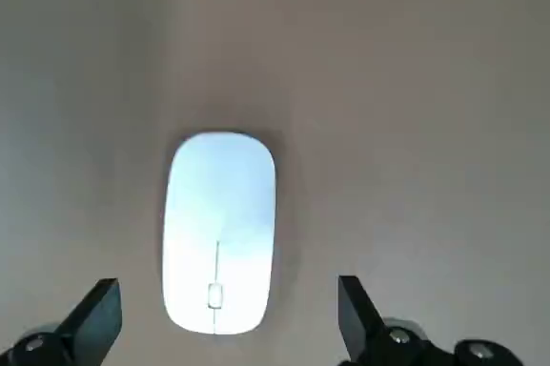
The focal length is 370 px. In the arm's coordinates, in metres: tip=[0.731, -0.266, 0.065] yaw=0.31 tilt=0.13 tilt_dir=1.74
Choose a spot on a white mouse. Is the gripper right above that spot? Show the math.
White mouse: pixel (220, 231)
Where the gripper would land: (235, 252)
Offset right in the image: about -0.008 m
Offset up in the image: about 0.012 m
Image right, in the arm's axes = (cos(yaw), sin(yaw)) = (cos(0.31), sin(0.31)) = (0.952, 0.305)
Image up, in the arm's axes = (-sin(yaw), cos(yaw)) = (-0.305, 0.952)
Move = offset right * image right + offset up * image up = -0.008 * (0.952, 0.305) + 0.012 * (-0.305, 0.952) = (-0.011, 0.009) m
Goal = tip + move = (0.731, -0.266) + (-0.011, 0.009) = (0.720, -0.257) m
Length of the move = sqrt((-0.011)^2 + 0.009^2) = 0.014 m
Lined up (within 0.02 m)? 0.014 < 0.02, so yes
